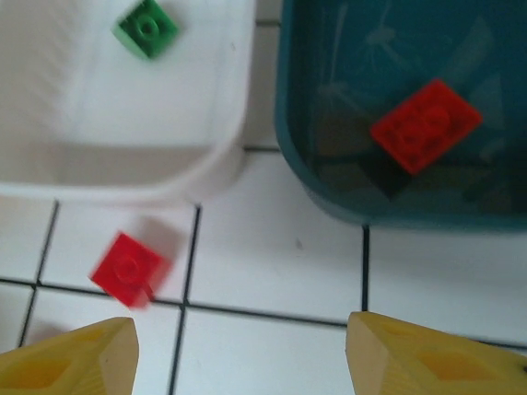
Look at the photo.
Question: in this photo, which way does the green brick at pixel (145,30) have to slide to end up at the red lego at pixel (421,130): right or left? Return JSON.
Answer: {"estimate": "right"}

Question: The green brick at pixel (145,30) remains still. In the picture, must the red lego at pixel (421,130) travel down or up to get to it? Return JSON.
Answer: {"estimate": "up"}

